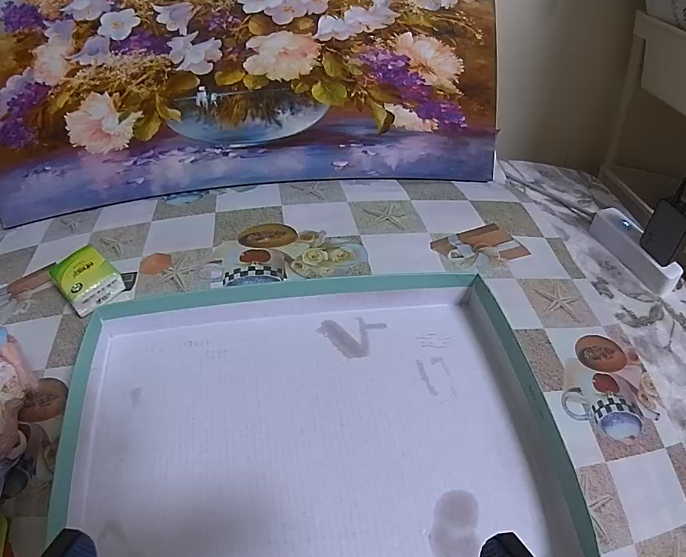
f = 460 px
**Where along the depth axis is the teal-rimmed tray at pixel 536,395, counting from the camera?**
27.1 centimeters

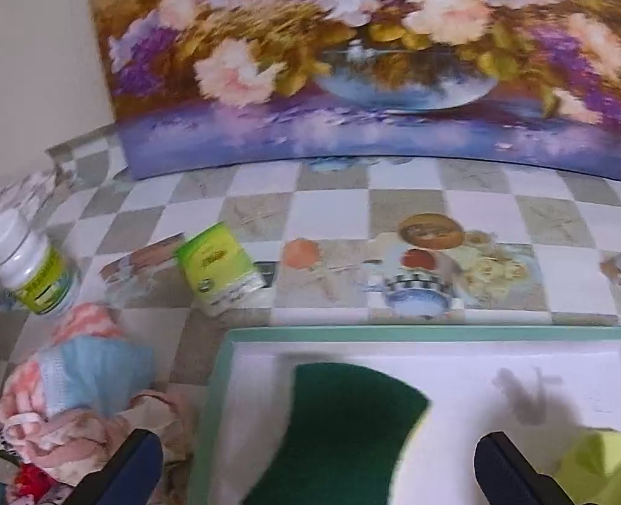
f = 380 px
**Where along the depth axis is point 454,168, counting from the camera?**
34.0 centimeters

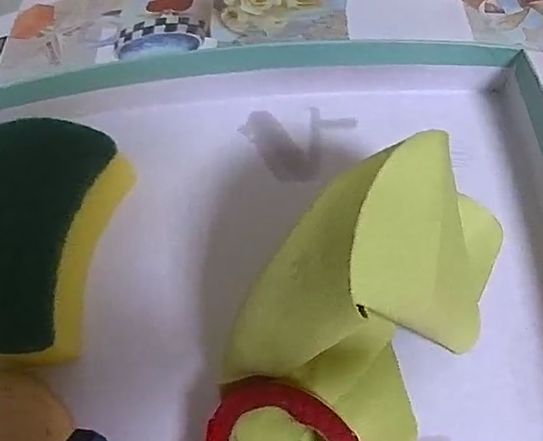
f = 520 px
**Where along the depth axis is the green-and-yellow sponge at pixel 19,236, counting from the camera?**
18.2 centimeters

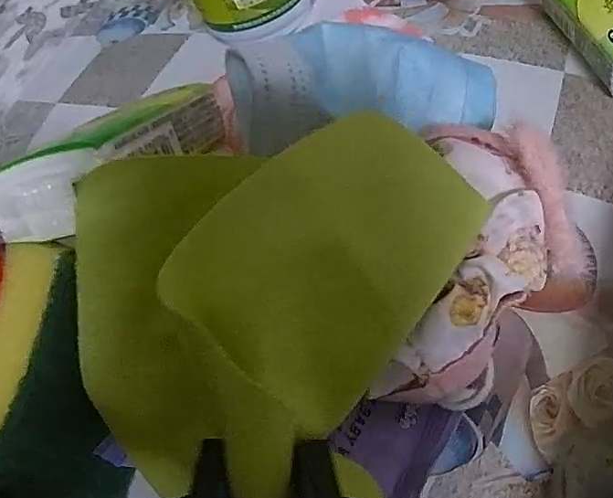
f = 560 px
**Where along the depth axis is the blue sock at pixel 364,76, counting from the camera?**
14.6 centimeters

